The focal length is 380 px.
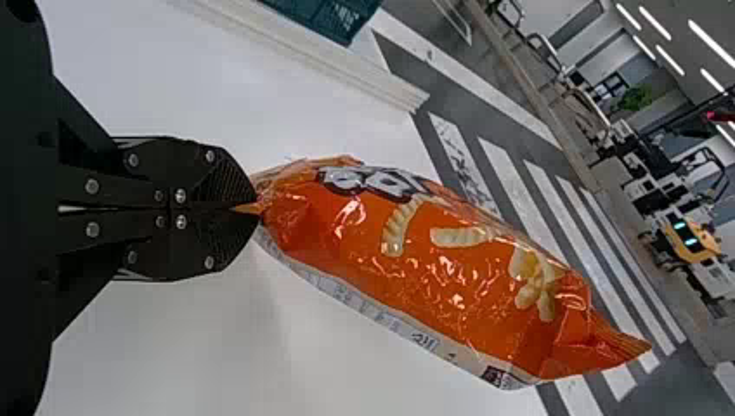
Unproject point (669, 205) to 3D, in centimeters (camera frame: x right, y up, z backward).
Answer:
(576.4, 1.9, -725.1)

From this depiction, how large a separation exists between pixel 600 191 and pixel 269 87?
6.496 metres

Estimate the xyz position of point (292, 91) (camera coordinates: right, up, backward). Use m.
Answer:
(-0.104, 0.147, -0.479)

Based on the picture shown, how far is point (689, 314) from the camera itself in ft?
17.137

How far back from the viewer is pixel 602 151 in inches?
235.97

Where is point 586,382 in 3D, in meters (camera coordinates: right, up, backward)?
(1.297, -1.071, -2.269)

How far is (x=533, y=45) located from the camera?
8.787 meters

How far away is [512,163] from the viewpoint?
3671mm

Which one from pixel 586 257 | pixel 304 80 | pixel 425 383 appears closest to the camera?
pixel 425 383

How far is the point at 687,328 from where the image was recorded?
4874 millimetres

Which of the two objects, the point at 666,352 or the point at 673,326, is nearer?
the point at 666,352

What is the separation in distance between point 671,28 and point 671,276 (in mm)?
5115

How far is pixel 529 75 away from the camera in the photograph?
7.157m

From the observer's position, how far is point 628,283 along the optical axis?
4223mm

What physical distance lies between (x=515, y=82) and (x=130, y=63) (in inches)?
275.60

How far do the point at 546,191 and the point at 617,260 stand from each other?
4.686ft

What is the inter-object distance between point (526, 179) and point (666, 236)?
3.431 metres

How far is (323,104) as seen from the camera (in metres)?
0.509

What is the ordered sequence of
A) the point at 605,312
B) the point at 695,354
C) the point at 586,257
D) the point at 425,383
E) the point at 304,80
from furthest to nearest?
the point at 695,354
the point at 586,257
the point at 605,312
the point at 304,80
the point at 425,383

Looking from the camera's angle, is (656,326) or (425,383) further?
(656,326)

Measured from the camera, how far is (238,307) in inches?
11.44

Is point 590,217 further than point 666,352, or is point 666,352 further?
point 590,217

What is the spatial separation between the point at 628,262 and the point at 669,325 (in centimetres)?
82.3
